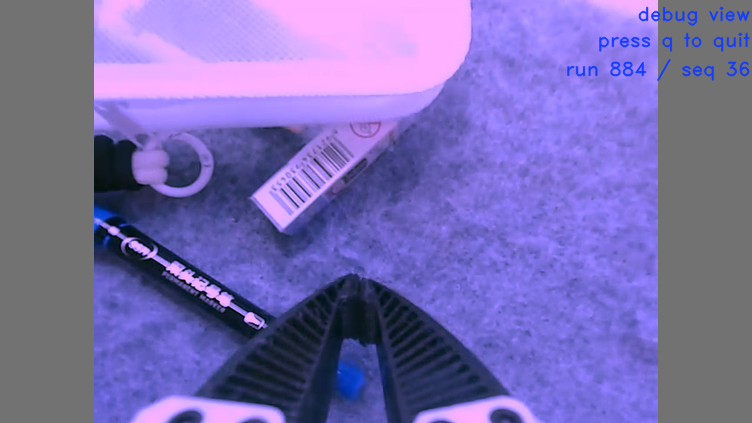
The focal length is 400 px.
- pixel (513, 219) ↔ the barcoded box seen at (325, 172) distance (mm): 66
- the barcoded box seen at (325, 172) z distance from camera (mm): 125
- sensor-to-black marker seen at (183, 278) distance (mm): 127
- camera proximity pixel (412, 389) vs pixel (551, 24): pixel (412, 389)
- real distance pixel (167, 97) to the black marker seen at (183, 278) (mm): 56
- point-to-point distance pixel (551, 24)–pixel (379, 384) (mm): 142
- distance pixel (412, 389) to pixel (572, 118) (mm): 110
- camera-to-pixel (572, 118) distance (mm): 141
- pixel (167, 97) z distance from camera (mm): 107
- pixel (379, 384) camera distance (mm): 130
